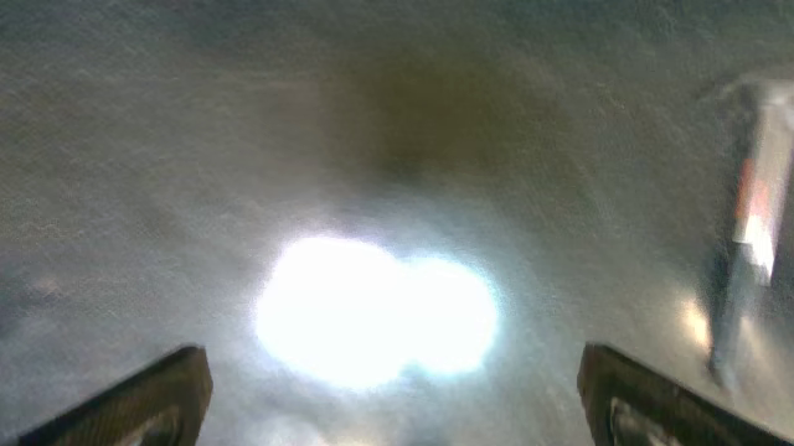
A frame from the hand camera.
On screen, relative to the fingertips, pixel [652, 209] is higher.
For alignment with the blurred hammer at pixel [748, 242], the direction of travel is right.
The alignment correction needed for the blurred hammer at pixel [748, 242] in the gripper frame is 21.2 cm to the right and 5.1 cm down.
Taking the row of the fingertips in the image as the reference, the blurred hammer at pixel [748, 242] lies above it.
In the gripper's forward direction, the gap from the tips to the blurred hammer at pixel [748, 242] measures 14.3 cm.
